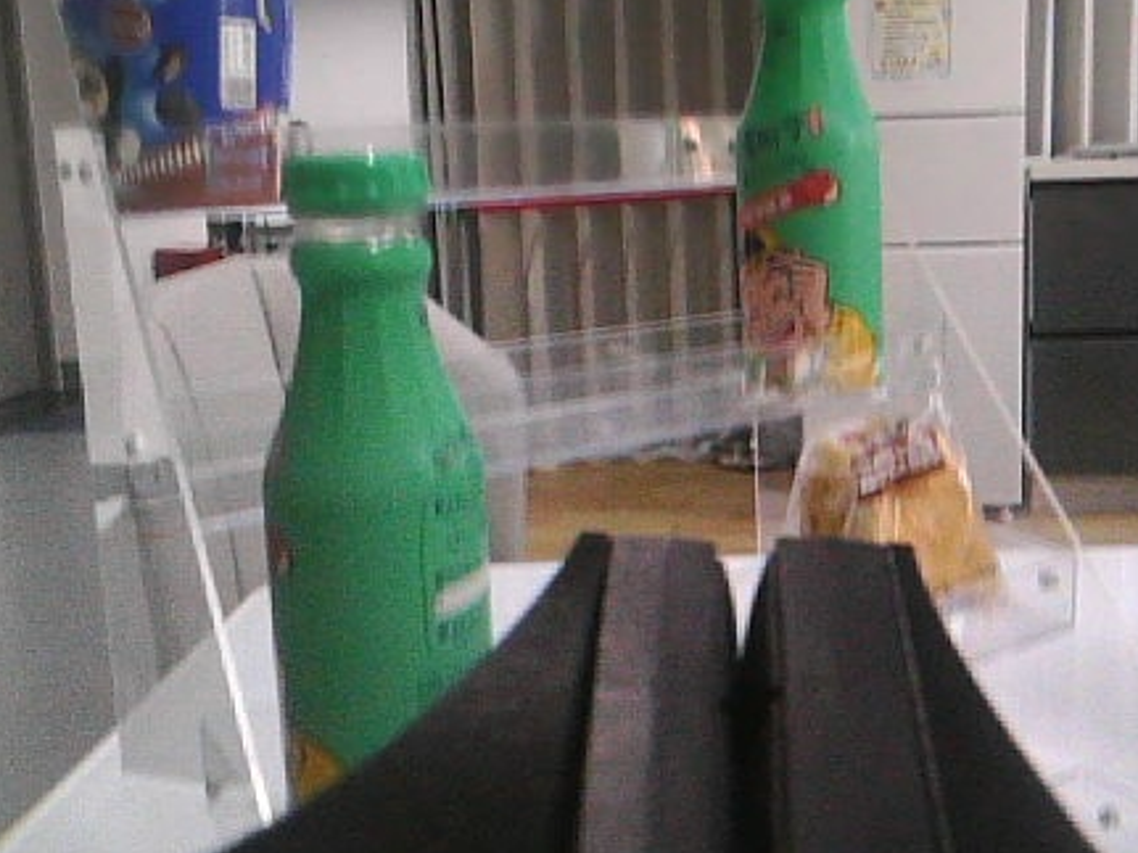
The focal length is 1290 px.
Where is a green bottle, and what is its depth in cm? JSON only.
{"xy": [370, 474], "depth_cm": 37.4}
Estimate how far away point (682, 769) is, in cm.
8.3
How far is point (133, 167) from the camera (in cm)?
47.0
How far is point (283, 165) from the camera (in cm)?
36.7
